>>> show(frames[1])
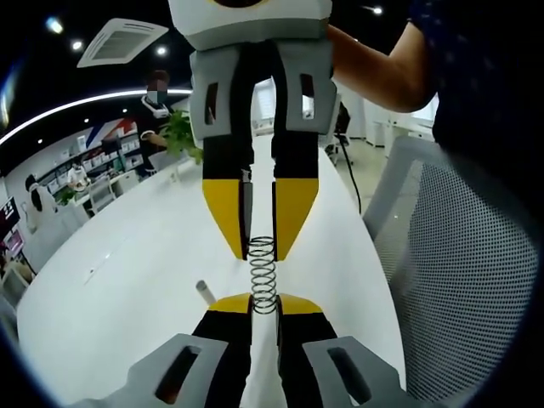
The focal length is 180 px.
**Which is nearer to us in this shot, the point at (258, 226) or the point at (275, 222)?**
The point at (275, 222)

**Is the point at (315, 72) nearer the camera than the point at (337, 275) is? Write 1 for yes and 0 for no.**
1

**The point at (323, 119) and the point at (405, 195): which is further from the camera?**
The point at (405, 195)

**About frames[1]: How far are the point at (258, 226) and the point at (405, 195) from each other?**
262 mm

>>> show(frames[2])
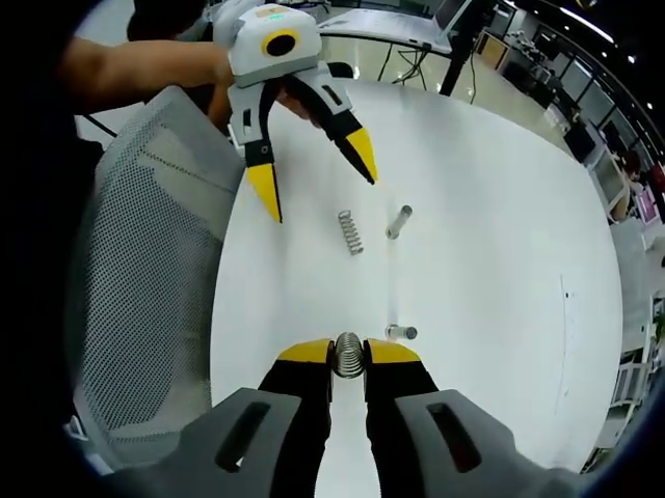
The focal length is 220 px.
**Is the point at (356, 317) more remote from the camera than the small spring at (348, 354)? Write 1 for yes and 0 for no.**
1

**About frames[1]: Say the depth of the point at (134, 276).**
246 mm

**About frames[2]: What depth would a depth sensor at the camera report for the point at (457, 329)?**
224 mm

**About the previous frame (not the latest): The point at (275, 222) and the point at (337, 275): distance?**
166 mm

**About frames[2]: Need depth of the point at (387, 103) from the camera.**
364 mm

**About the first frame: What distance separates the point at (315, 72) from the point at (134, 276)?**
377 mm

